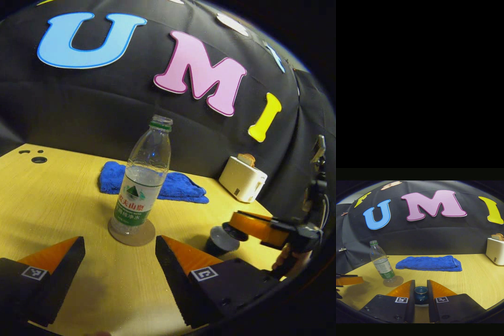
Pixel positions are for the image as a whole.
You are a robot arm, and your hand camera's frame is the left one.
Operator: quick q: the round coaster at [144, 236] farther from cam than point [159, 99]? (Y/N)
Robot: N.
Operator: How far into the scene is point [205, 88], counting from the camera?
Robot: ~46.1 cm.
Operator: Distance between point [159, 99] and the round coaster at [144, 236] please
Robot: ~44.1 cm.
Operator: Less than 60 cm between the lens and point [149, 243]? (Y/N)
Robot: Y.
